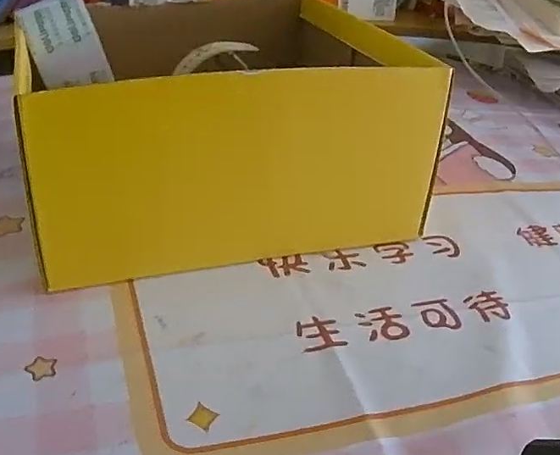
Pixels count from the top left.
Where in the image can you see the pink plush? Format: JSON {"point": null}
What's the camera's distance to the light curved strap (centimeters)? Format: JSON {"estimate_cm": 47.1}
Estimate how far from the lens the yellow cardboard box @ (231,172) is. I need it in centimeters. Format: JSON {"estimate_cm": 33.0}
